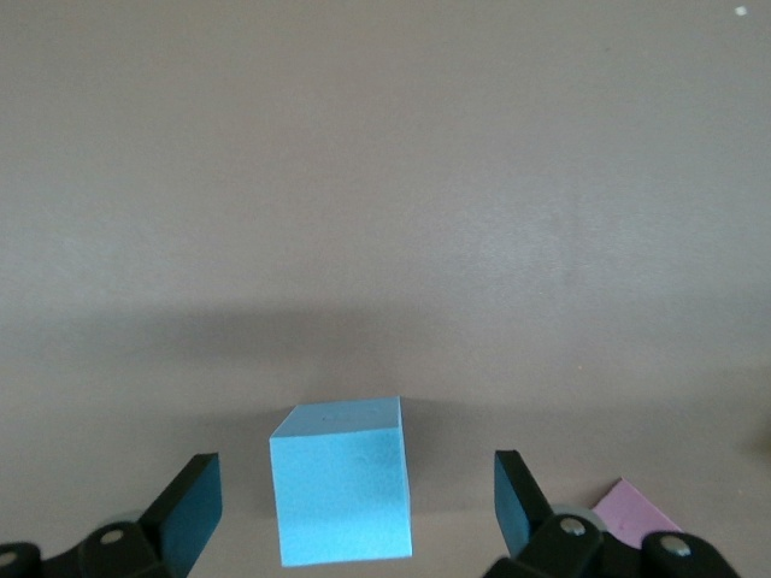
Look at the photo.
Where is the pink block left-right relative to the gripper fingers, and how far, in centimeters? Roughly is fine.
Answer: right by 14 cm
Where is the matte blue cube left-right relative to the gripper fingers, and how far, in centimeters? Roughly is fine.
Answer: left by 1 cm
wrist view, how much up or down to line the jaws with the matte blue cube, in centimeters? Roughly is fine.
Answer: down by 3 cm
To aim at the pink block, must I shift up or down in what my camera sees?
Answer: down
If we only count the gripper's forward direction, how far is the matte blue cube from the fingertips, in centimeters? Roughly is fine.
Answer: 4 cm
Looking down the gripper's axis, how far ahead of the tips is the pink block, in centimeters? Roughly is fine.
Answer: 7 cm
